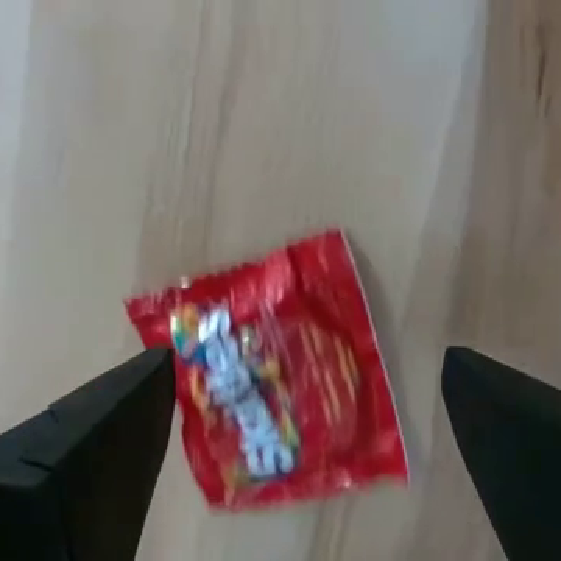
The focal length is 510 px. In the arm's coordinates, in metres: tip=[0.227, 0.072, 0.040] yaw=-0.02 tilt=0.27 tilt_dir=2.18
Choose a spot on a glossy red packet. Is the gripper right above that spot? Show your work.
Glossy red packet: pixel (275, 366)
Spot straight below the gripper: (328, 328)
Error right in the picture ≈ -0.016 m
Error up in the picture ≈ -0.012 m
Picture right, in the arm's axes = (cos(yaw), sin(yaw)) = (cos(-0.02), sin(-0.02)) = (1.000, -0.020)
Picture up, in the arm's axes = (-sin(yaw), cos(yaw)) = (0.020, 1.000)
Move = error right × picture right + error up × picture up = -0.016 × (1.000, -0.020) + (-0.012) × (0.020, 1.000) = (-0.016, -0.012) m
Target = tip + move = (0.227, 0.072) + (-0.016, -0.012) = (0.211, 0.060) m
Length of the move = √((-0.016)² + (-0.012)²) = 0.02000 m
Lined up (within 0.02 m)? 0.02000 ≥ 0.02, so no
